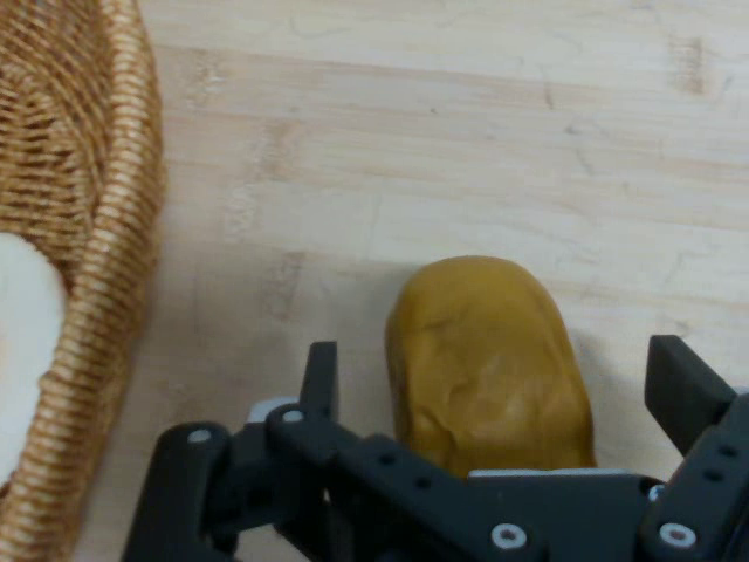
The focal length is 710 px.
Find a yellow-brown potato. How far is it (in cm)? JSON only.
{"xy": [489, 395], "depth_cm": 16.7}
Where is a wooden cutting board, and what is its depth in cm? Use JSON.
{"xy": [355, 143], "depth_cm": 24.7}
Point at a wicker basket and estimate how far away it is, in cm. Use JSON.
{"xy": [82, 178], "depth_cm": 24.2}
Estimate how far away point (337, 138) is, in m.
0.248
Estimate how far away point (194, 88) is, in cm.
25.7
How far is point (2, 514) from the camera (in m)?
0.144
